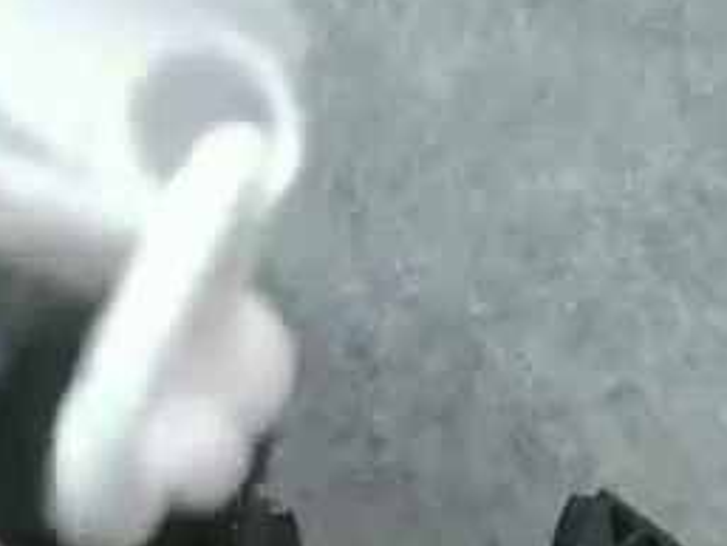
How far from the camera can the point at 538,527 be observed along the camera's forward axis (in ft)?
0.835

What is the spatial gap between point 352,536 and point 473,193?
2.96 inches

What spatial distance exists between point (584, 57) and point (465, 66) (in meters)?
0.027

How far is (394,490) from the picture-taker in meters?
0.250

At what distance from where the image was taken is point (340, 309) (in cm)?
25.7

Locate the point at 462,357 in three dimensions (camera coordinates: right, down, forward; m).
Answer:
(0.020, 0.017, 0.259)

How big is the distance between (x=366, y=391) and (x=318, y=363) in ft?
0.036

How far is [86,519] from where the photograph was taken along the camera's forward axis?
10.1 cm

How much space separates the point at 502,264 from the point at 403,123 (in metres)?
0.036

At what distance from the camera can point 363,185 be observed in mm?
264

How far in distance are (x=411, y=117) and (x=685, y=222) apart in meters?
0.064

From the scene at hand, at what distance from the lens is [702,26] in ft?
0.951

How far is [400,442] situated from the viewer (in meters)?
0.253

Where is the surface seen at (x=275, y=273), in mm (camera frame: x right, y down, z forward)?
(-17, 0, 256)

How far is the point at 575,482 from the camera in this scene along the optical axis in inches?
10.16

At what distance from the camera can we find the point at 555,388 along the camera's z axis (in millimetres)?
262

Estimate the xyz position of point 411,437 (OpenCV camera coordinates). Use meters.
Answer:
(0.010, 0.033, 0.253)

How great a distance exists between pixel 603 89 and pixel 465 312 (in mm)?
60
